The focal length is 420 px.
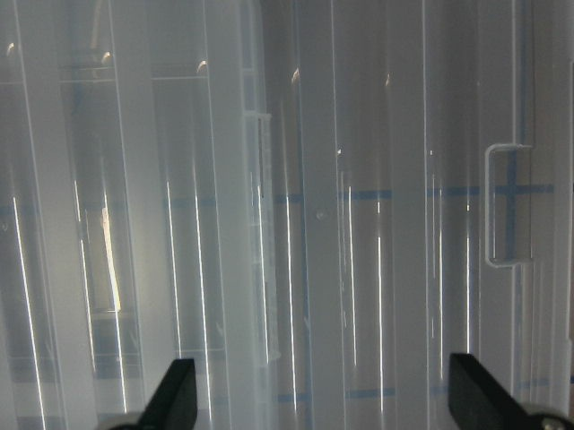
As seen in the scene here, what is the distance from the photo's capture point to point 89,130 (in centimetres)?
44.9

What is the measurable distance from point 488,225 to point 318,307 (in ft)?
0.729

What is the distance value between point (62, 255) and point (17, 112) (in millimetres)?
160

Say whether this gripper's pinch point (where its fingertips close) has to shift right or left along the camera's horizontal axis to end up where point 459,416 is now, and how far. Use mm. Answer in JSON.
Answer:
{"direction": "right", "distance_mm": 44}

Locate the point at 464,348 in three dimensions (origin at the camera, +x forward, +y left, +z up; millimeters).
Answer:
(507, -213, -162)

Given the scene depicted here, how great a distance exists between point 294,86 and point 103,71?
20.5cm

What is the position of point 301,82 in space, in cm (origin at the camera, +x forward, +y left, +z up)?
(46.3, -1.4, 14.7)

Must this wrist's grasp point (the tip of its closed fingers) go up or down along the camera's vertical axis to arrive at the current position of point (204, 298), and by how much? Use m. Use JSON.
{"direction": "down", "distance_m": 0.039}

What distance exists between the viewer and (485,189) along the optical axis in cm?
48.6

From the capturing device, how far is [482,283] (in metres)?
0.499

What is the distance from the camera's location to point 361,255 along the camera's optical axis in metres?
0.489

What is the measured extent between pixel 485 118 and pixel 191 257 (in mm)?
371

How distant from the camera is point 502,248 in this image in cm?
49.5

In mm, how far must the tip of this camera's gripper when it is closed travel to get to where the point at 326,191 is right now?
330

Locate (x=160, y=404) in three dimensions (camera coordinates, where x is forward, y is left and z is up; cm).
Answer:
(11.5, 3.5, -5.2)

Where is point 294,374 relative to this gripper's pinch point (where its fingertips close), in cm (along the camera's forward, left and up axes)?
(34.0, 0.5, -13.4)

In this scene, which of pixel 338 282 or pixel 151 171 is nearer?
pixel 151 171

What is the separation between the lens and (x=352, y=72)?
1.524ft

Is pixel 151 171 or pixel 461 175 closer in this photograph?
pixel 151 171

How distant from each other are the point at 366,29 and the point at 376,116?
95mm

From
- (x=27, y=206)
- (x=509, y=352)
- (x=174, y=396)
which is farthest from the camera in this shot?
(x=509, y=352)

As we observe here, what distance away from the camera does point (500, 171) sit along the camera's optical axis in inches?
19.08

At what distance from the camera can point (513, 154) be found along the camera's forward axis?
0.483m

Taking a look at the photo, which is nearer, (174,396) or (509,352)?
(174,396)

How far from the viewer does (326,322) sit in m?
0.496

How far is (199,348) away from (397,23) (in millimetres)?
431

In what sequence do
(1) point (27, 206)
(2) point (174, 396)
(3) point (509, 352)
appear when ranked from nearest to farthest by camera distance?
(2) point (174, 396)
(1) point (27, 206)
(3) point (509, 352)
